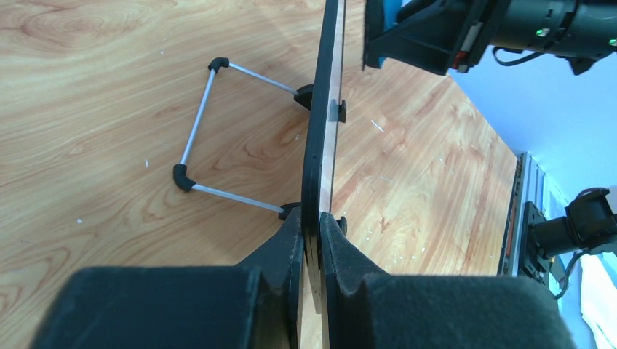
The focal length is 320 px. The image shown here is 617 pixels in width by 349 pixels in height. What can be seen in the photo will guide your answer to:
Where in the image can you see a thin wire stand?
(197, 122)

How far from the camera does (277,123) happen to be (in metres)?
0.356

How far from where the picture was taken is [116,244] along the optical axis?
0.221m

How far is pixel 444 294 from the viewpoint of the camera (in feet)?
0.106

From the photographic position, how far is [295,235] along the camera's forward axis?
105mm

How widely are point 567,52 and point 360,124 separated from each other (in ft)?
0.773

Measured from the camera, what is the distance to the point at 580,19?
0.250 meters

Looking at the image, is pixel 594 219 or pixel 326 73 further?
pixel 594 219

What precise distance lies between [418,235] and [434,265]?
0.138ft

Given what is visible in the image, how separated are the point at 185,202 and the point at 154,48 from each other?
0.164m

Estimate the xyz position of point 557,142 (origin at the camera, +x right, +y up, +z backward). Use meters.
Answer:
(0.610, 0.087, -0.777)

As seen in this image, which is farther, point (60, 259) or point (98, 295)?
point (60, 259)

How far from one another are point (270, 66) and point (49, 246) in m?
0.290

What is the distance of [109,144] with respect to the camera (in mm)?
246

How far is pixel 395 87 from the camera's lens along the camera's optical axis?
0.552 m

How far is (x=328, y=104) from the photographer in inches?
4.54

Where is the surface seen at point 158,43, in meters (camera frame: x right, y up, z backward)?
(-0.156, 0.135, -0.312)

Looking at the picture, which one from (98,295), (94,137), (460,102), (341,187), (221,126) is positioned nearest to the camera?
(98,295)
